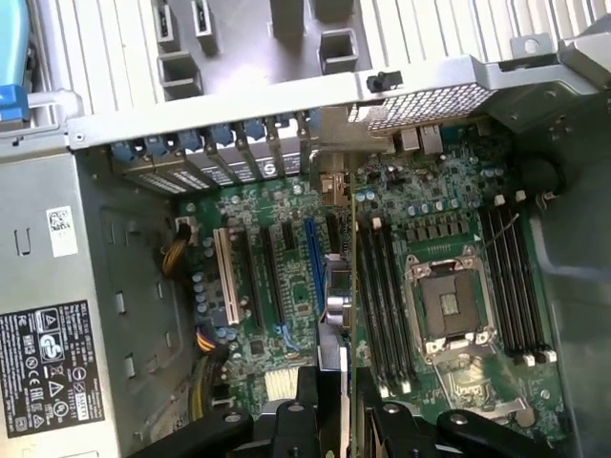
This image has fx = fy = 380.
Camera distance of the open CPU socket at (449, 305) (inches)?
Roughly 13.7 in.

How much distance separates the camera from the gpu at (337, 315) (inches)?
About 5.5 in from the camera.

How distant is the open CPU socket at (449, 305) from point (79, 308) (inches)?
About 11.7 in.

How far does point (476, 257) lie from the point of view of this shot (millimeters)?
Around 351 mm.

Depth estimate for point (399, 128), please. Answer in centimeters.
Point (399, 128) sits about 32.2 cm away.

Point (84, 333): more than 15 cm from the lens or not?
yes

